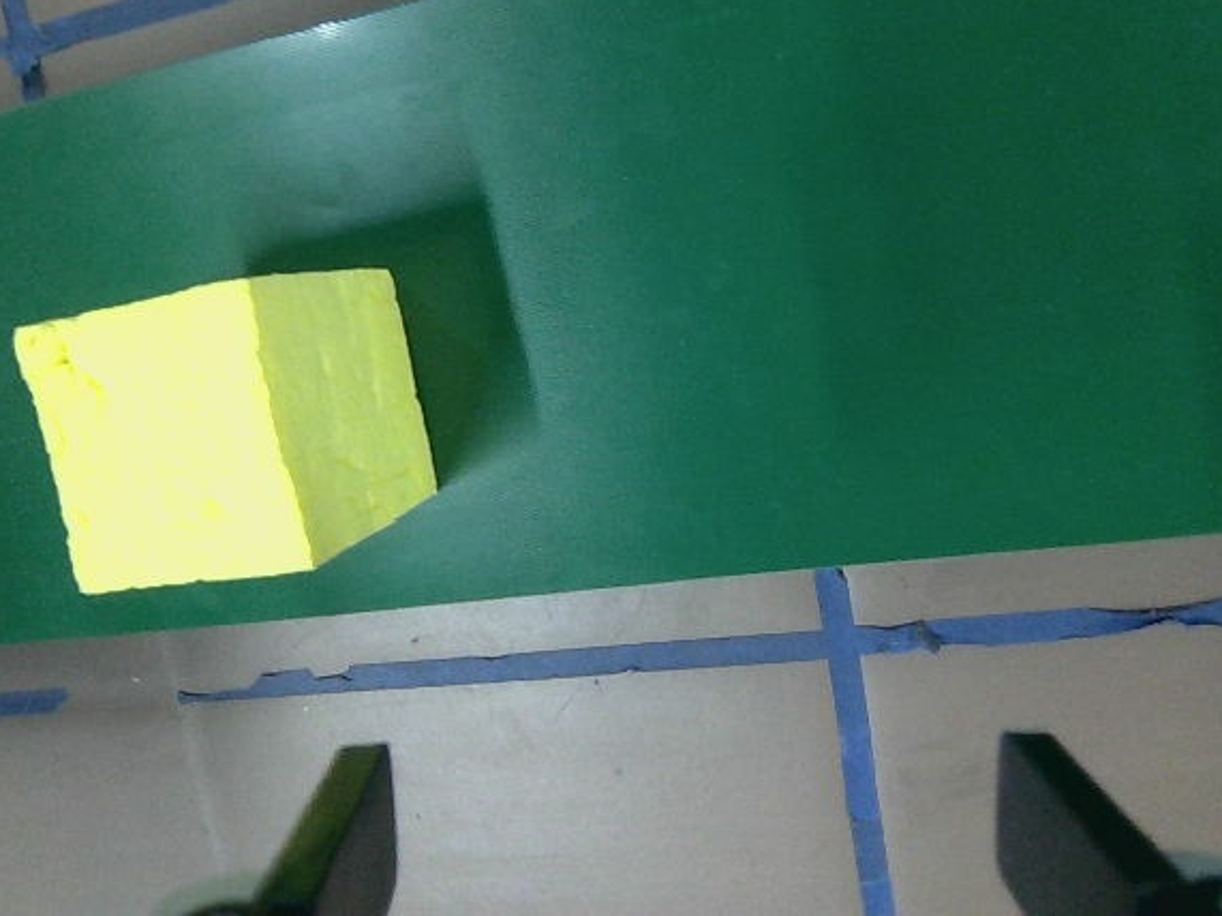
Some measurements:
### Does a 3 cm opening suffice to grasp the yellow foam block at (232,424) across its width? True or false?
false

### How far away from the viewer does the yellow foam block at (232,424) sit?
20.0 cm

